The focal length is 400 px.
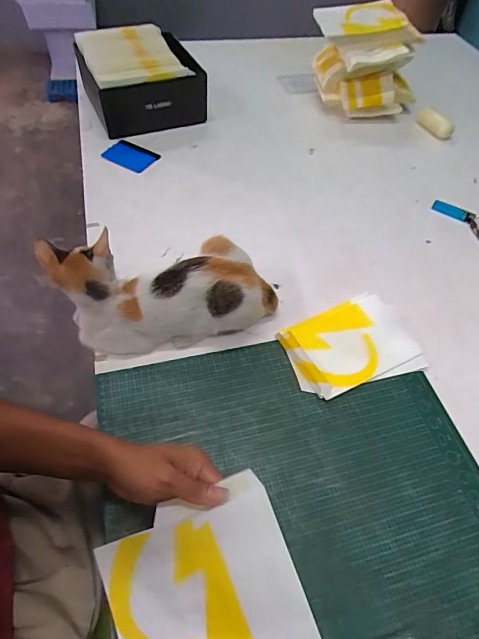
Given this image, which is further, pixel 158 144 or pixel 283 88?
pixel 283 88

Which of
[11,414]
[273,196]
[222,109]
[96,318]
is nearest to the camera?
[11,414]

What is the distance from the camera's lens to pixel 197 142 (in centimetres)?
87.2

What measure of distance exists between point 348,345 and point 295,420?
14.0cm

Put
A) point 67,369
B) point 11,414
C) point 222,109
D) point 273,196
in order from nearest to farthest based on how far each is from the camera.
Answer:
point 11,414 < point 273,196 < point 222,109 < point 67,369

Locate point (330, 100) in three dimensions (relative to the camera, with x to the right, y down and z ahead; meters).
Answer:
(0.211, -0.507, 0.928)

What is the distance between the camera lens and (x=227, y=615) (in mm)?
369

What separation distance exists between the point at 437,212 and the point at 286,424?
539 mm

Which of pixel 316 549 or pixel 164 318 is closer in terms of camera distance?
pixel 316 549

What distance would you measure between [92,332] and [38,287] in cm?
124.3

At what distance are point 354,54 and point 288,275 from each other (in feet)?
1.77

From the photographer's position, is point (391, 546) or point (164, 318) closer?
point (391, 546)

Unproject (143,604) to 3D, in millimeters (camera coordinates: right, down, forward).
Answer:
(-90, 267, 376)

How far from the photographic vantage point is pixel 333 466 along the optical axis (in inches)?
19.25

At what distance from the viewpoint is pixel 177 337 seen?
0.56 meters

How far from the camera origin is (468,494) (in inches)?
18.77

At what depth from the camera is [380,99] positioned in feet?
2.92

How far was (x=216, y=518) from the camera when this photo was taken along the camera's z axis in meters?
0.37

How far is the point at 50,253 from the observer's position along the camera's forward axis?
1.660 ft

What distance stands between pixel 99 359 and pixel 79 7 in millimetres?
2163

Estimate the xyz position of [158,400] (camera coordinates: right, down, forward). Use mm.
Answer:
(-106, 106, 525)

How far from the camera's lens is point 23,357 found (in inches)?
52.62

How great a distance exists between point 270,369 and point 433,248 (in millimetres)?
402
